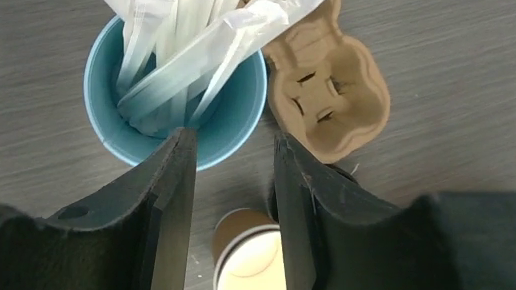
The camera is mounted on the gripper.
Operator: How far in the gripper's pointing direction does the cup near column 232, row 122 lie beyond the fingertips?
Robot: Approx. 6.5 cm.
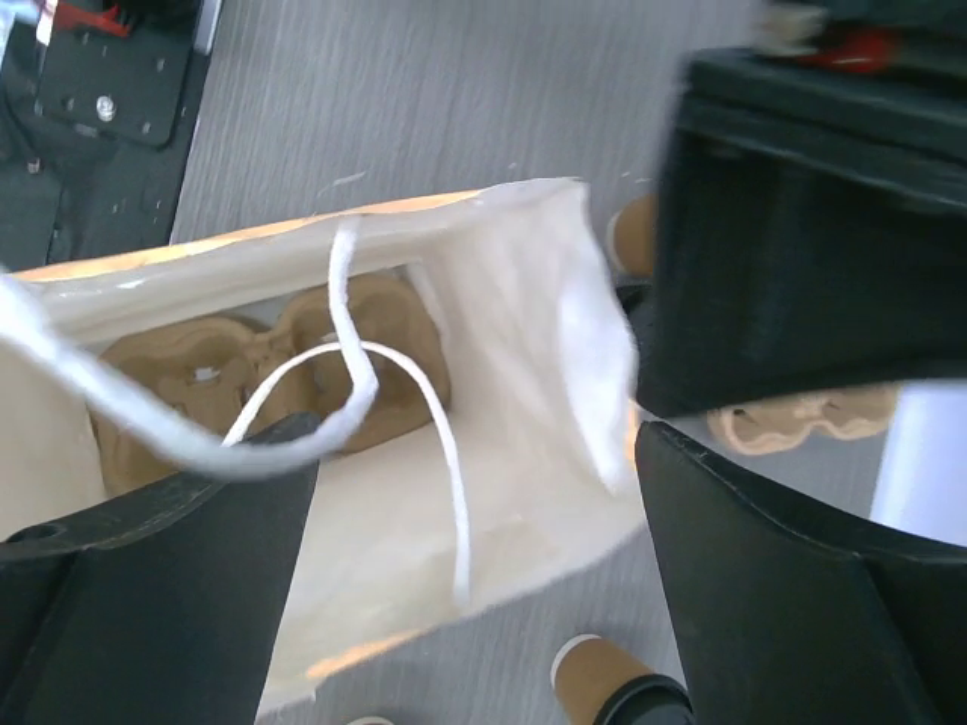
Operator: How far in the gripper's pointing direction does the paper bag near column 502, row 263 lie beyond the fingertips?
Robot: Approx. 10.5 cm.
